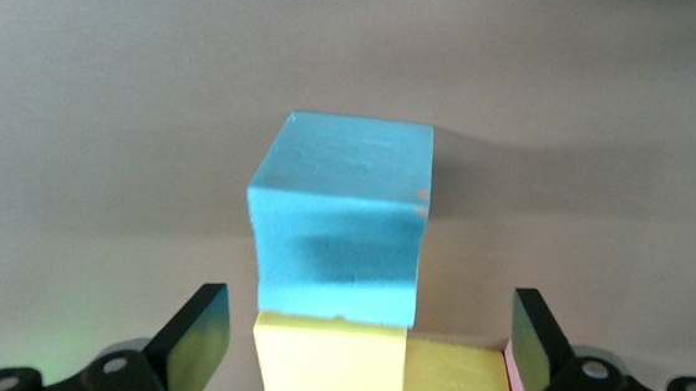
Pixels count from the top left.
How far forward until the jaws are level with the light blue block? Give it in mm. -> 5
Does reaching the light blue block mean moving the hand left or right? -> left
